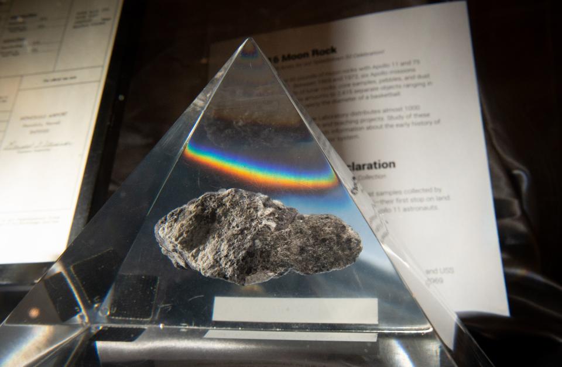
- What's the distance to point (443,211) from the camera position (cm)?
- around 29.6 cm
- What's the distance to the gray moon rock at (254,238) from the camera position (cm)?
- around 21.3 cm
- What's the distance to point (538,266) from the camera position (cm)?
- around 28.3 cm
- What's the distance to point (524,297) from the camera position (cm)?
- around 27.7 cm
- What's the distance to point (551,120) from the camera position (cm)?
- around 30.2 cm
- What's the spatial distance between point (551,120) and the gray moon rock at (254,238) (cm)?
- around 18.6 cm
